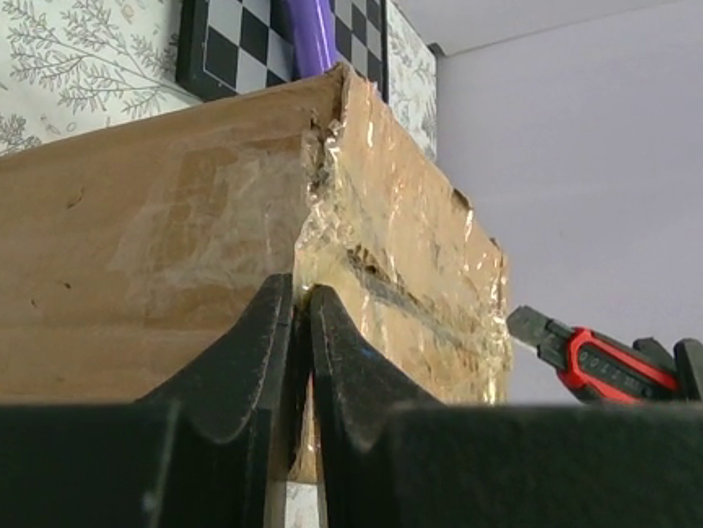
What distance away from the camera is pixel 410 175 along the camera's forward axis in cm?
20.7

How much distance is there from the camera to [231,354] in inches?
3.90

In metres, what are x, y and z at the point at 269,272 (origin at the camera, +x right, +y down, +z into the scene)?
(-0.020, 0.002, 0.152)

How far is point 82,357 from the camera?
0.551ft

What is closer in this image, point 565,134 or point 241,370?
point 241,370

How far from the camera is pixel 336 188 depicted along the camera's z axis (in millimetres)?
165

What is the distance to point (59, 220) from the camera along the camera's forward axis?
0.645 ft

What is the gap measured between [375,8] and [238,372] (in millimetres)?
670

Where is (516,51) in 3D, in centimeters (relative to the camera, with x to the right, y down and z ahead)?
(24.1, -31.1, 93.0)

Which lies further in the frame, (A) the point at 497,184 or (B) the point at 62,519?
(A) the point at 497,184

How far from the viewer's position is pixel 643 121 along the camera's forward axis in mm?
831

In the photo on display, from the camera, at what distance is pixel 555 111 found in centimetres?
88.4

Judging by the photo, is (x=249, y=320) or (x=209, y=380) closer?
(x=209, y=380)

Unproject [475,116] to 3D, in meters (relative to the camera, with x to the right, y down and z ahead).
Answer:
(0.181, -0.216, 0.936)

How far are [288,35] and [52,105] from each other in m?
0.23

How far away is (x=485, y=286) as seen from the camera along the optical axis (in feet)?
0.87

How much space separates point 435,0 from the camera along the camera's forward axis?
84.8 centimetres

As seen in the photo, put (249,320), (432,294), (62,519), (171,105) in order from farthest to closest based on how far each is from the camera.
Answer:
(171,105) → (432,294) → (249,320) → (62,519)

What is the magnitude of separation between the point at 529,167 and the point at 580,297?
19.0cm

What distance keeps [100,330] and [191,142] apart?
0.195ft

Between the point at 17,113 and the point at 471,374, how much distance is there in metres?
0.26

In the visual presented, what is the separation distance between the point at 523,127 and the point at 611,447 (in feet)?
3.01

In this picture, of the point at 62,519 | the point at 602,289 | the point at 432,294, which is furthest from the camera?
the point at 602,289
